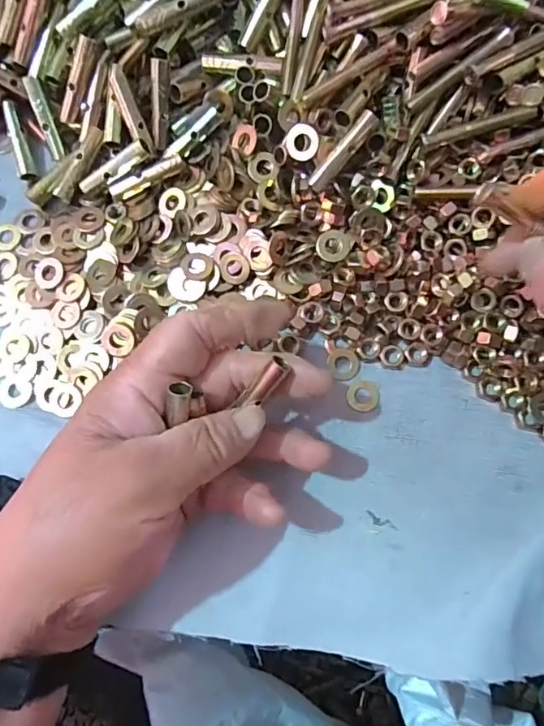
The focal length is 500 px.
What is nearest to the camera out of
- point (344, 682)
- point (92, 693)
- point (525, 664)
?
point (525, 664)

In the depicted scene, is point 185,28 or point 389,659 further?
point 185,28

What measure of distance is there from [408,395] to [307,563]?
9.8cm

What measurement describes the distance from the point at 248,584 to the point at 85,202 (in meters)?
0.219

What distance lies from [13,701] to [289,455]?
5.28 inches

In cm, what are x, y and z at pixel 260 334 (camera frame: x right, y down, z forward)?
(-0.5, -1.2, 21.4)

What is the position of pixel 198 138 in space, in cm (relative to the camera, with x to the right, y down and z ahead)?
(-4.0, -12.3, 27.4)

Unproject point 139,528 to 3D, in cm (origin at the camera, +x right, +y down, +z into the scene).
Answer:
(-4.6, 5.7, 17.2)

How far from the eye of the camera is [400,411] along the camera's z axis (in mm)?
258

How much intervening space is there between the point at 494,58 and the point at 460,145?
1.61 inches

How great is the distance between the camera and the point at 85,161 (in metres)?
0.276

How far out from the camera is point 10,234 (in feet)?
0.920

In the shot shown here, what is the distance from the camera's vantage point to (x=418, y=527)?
243 millimetres

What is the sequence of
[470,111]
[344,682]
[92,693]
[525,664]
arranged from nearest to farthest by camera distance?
[525,664]
[470,111]
[92,693]
[344,682]

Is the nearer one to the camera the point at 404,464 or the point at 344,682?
the point at 404,464

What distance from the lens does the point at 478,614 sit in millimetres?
229

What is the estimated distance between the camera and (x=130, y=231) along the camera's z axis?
26.8 centimetres

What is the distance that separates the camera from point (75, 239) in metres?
0.272

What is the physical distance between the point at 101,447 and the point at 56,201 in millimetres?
172

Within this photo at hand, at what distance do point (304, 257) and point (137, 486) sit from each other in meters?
0.145

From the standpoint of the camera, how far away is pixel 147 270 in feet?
0.874

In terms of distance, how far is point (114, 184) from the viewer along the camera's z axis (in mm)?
272

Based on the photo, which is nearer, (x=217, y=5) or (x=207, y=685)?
(x=217, y=5)
